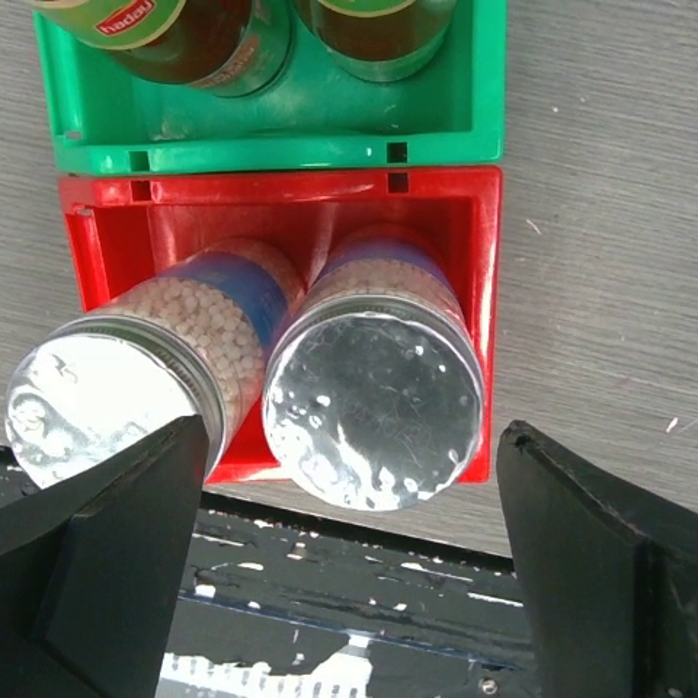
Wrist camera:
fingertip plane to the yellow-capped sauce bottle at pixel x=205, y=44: 10.0 cm.
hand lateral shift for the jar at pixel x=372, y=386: Right: 0.7 cm.
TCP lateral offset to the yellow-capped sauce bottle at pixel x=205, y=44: Left: 4.0 cm.
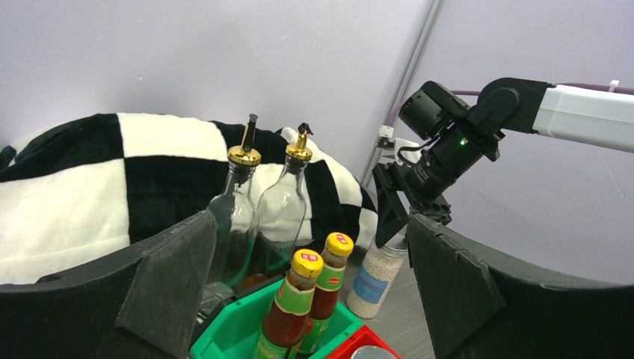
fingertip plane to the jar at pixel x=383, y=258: 14.9 cm.
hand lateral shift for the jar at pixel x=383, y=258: Right: 10.7 cm.
